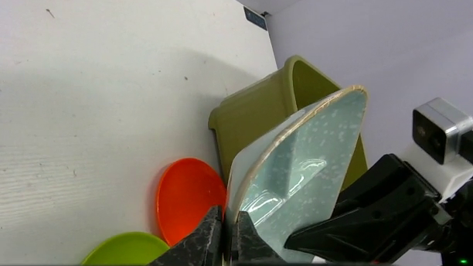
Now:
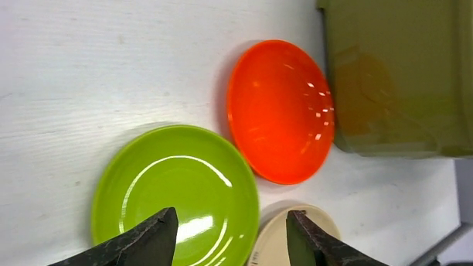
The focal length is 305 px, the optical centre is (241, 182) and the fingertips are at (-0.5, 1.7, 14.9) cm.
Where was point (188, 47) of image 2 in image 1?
[125, 172]
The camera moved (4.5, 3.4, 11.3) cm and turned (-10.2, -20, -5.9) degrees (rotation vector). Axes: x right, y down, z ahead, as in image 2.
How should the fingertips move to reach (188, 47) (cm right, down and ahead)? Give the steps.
Same point in image 1: (125, 172)
Lens distortion: small
Without the rotation = (125, 172) rotated by (10.2, 20, 5.9) degrees = (240, 113)
Parallax in y = 113 − 47 = 66 px
Pixels from centre = 113 − 182 = -69 px
Depth = (focal length × move down − pixels from centre × move ahead) ÷ parallax = (305 × 3.4 − (-69) × 11.3) ÷ 66 = (1037 − (-779.7)) ÷ 66 = 1816.7 ÷ 66 = 27.5 cm
Right of the camera = (x − centre x) × depth ÷ focal length = (188 − 241) × 27.5 ÷ 305 = -4.8 cm
Down from the camera = (y − centre y) × depth ÷ focal length = (47 − 182) × 27.5 ÷ 305 = -12.2 cm
From the fingertips = (right, down, depth) − fingertips = (-4.8, -12.2, 27.5) − (-0.5, 1.7, 14.9) = (-4.3, -13.9, 12.6) cm
Between the fingers? no
